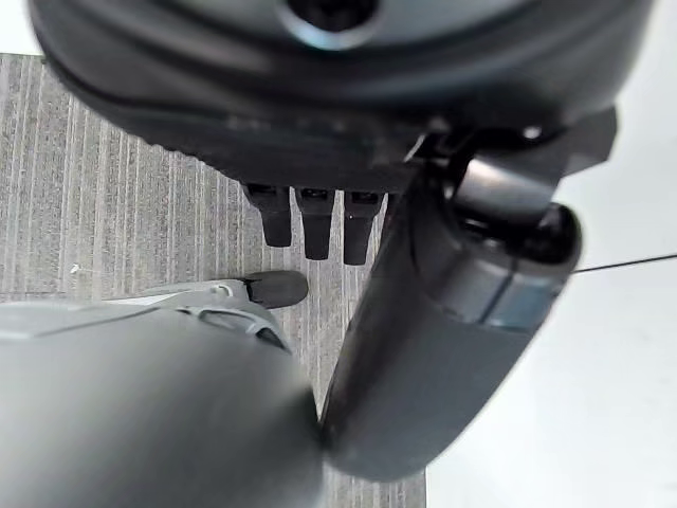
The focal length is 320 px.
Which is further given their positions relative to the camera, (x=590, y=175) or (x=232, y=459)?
(x=590, y=175)

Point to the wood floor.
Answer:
(127, 212)

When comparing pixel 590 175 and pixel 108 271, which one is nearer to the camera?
pixel 590 175

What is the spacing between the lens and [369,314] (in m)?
0.063

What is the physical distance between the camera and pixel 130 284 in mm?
534

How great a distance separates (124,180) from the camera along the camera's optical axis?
546mm

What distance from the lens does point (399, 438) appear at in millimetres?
74

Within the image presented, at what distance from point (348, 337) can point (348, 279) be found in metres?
0.525

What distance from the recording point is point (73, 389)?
2.75 inches

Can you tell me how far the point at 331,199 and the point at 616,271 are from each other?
0.273 meters

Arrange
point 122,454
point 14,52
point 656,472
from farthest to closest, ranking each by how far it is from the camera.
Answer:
point 14,52
point 656,472
point 122,454

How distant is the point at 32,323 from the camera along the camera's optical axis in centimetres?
10.8

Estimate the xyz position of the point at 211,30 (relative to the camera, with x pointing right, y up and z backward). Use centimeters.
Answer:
(-1.7, 2.8, -3.9)

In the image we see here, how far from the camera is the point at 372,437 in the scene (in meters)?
0.076

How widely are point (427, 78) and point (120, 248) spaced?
63.4 cm

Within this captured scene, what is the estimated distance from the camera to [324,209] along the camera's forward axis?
5.41 inches

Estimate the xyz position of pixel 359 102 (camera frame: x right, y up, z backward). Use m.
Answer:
(0.001, 0.022, -0.044)

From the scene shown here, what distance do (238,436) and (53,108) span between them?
721mm
